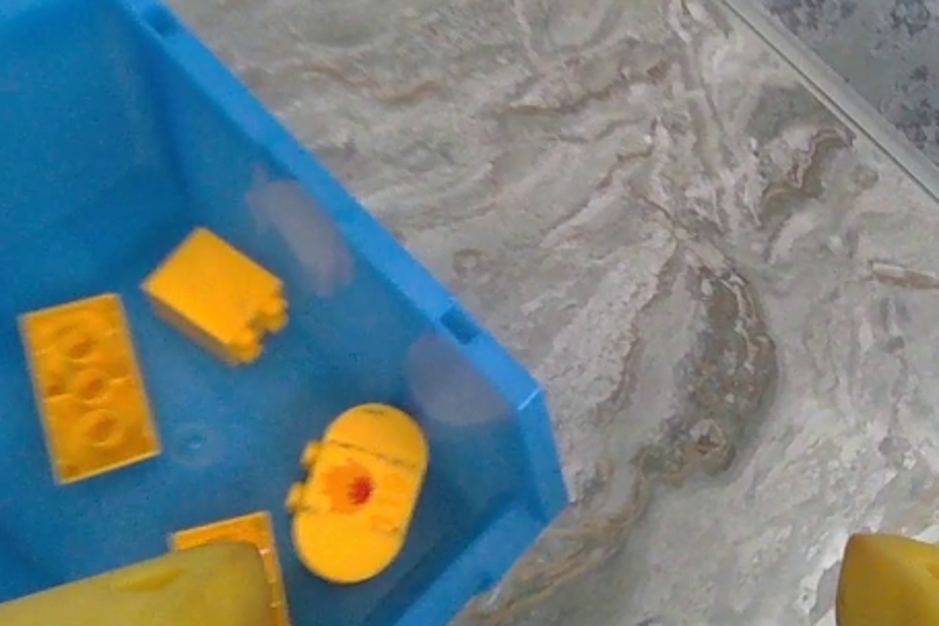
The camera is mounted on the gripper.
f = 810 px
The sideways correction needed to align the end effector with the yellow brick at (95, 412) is sixteen centimetres left.
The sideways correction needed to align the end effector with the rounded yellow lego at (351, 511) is seven centimetres left.
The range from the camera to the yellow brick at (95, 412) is twenty-nine centimetres.
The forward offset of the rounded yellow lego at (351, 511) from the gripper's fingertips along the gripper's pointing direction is fifteen centimetres.
